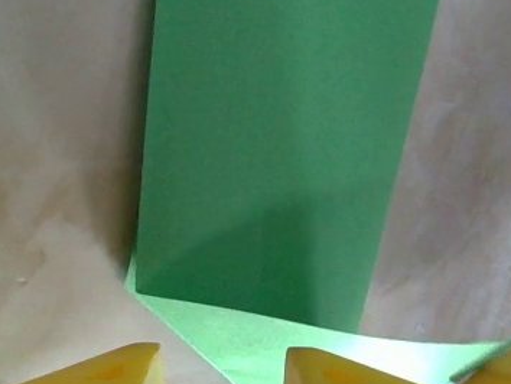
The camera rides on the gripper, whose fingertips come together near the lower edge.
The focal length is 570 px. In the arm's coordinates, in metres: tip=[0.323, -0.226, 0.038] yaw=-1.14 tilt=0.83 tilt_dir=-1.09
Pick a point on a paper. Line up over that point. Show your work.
Paper: at (296, 75)
Going straight down, the gripper lands at: (133, 311)
Gap right in the picture ≈ 0.045 m
Gap up in the picture ≈ 0.038 m
Picture right, in the arm's axes = (cos(yaw), sin(yaw)) = (cos(-1.14), sin(-1.14)) = (0.418, -0.909)
Picture up, in the arm's axes = (-sin(yaw), cos(yaw)) = (0.909, 0.418)
Move = gap right · picture right + gap up · picture up = 0.045 · (0.418, -0.909) + 0.038 · (0.909, 0.418) = (0.053, -0.025) m
Goal = tip + move = (0.323, -0.226) + (0.053, -0.025) = (0.376, -0.251) m
Length of the move = √(0.053² + (-0.025)²) = 0.059 m
Already lined up (within 0.02 m)? 0.059 ≥ 0.02, so no
